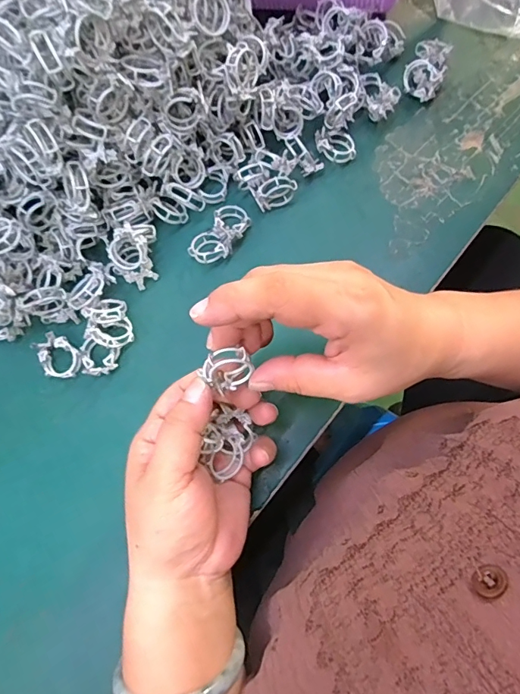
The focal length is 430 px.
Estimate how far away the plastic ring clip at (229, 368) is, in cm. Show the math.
Edges: (204, 382), (249, 355)
Physical span ≈ 2.8 cm
Span in the image = sqrt((249 - 204)^2 + (382 - 355)^2) = 52 px
Depth = focal length * physical span / span in the image = 430 * 2.8 / 52 = 23.2 cm
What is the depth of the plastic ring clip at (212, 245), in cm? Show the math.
Edges: (187, 249), (231, 249)
Physical span ≈ 3.3 cm
Span in the image = 231 - 187 = 44 px
Depth = focal length * physical span / span in the image = 430 * 3.3 / 44 = 32.2 cm
